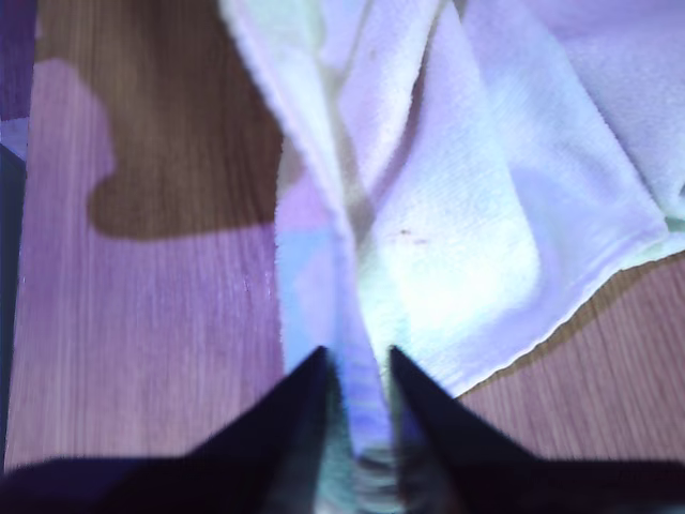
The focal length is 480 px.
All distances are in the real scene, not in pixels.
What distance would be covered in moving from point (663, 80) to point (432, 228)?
8.0cm

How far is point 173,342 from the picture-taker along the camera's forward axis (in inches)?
6.70

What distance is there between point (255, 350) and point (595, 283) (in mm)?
110

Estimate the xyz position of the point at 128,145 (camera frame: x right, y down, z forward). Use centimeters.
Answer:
(-8.7, -4.5, 19.1)

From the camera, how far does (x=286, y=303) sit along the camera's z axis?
16.5 centimetres

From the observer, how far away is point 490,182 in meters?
0.150

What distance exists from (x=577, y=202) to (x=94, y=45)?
199mm

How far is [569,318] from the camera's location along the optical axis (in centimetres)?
16.3

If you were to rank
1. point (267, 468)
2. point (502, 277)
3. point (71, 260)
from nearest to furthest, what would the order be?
point (267, 468), point (502, 277), point (71, 260)

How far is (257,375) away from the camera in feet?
0.541

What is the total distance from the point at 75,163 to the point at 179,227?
52mm

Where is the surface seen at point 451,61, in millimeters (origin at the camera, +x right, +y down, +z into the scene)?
(33, -65, 159)

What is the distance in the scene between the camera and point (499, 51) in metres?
0.166

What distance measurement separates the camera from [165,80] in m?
0.197

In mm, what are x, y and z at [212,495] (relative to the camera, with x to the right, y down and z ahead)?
(-15, 25, 53)

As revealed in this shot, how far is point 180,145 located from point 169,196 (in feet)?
0.070

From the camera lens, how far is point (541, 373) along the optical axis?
15.9cm

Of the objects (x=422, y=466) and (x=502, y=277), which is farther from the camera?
(x=502, y=277)

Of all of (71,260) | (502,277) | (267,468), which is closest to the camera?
(267,468)

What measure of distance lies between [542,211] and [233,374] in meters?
0.115

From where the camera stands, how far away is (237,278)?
174 millimetres

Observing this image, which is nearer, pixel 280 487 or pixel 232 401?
pixel 280 487

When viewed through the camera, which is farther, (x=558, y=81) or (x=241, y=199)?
(x=241, y=199)
